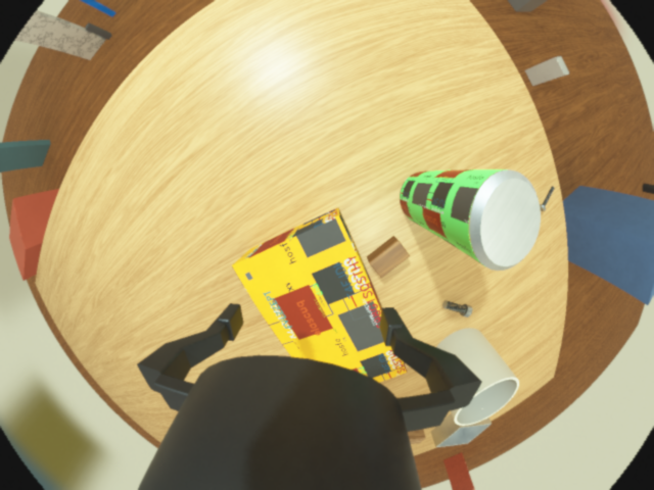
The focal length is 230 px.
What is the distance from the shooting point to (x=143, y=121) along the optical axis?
0.646 feet

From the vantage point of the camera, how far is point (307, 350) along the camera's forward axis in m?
0.21

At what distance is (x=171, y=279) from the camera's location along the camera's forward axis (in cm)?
25.3

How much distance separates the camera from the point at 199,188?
0.22 m

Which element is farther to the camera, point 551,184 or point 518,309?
point 518,309

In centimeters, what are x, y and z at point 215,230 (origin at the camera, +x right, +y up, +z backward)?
(-12.2, 1.6, -23.3)

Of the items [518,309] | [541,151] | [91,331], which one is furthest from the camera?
[91,331]

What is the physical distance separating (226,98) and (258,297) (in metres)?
0.20

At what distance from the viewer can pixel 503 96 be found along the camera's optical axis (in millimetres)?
177

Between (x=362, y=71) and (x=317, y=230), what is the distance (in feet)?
0.54

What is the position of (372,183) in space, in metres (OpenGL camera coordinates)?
(0.044, 0.060, -0.216)

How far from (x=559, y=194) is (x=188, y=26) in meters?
0.54

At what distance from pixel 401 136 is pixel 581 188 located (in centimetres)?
164.7

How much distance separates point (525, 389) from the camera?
0.32m

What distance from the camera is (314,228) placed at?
0.584 ft

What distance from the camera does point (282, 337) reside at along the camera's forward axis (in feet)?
0.68

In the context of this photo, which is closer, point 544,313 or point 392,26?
point 392,26
